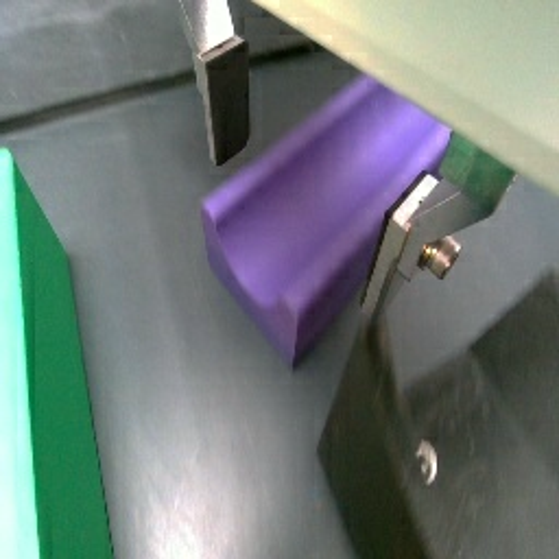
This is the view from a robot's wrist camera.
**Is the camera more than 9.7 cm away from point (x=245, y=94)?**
yes

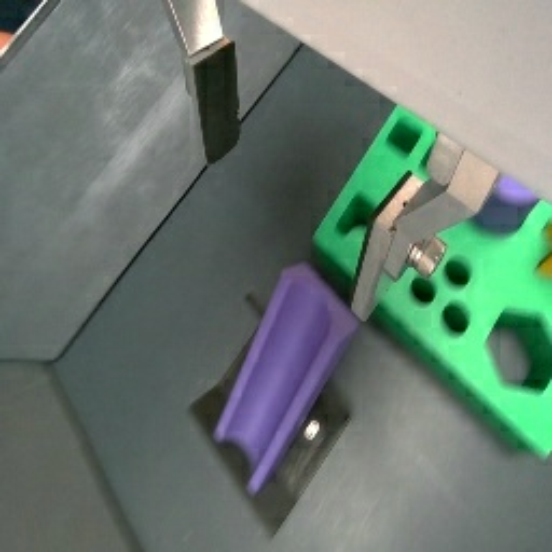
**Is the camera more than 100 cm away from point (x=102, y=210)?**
no

